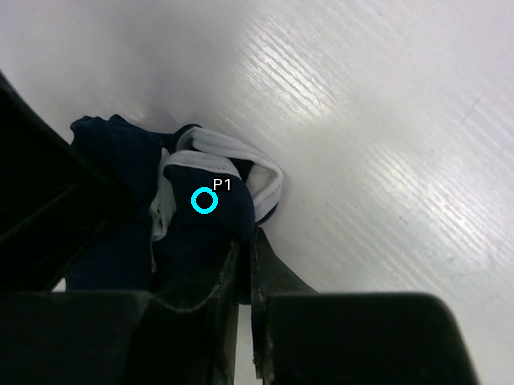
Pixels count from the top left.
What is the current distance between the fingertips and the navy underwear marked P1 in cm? 2.8 cm.
